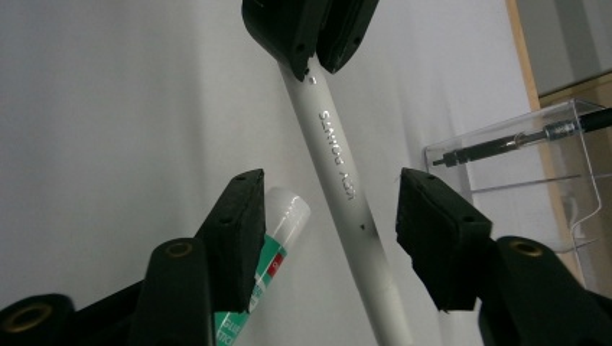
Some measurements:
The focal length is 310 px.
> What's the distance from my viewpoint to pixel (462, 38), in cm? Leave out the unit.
33.4
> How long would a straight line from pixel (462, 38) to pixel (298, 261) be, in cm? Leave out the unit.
30.4
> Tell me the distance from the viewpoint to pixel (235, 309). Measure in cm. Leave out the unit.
6.8
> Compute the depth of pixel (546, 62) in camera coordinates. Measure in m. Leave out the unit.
1.238
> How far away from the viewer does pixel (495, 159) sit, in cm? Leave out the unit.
20.6
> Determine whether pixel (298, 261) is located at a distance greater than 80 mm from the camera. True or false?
true
